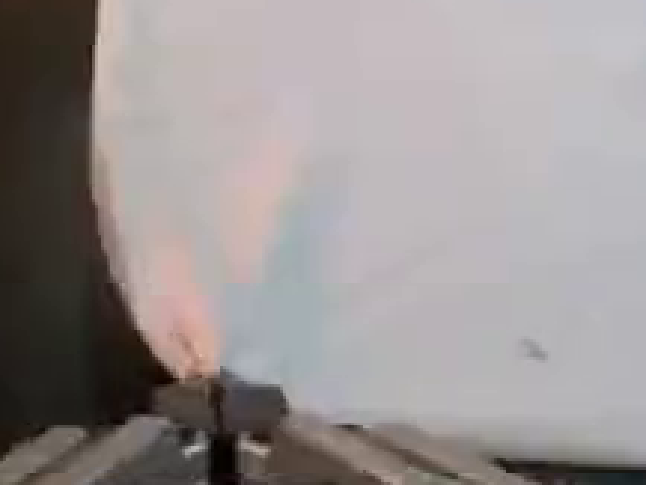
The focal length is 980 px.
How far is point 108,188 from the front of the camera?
0.30 meters

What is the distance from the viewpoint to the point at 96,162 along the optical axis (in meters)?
0.31

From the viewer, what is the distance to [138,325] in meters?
0.26

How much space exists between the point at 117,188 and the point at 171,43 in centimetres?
10.0

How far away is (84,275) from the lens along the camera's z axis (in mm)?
273

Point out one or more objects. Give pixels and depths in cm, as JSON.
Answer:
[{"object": "T-shirt", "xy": [620, 150], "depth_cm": 39.0}]

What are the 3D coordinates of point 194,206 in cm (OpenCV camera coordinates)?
(-4.0, -1.1, 29.9)

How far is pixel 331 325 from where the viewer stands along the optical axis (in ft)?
0.89

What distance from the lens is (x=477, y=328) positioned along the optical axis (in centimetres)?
28.6

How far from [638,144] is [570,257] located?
9.2 cm

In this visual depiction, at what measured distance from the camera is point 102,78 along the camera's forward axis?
35.0 centimetres

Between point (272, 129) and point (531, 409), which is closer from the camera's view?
point (531, 409)

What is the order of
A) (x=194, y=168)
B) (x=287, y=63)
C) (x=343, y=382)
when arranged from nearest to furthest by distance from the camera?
(x=343, y=382) < (x=194, y=168) < (x=287, y=63)

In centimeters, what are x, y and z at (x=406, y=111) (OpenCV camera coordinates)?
(3.0, -5.0, 37.5)

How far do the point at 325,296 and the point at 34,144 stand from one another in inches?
4.38

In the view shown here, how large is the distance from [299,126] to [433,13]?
5.30 inches

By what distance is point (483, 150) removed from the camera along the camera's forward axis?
1.202 feet

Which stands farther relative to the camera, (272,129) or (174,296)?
(272,129)
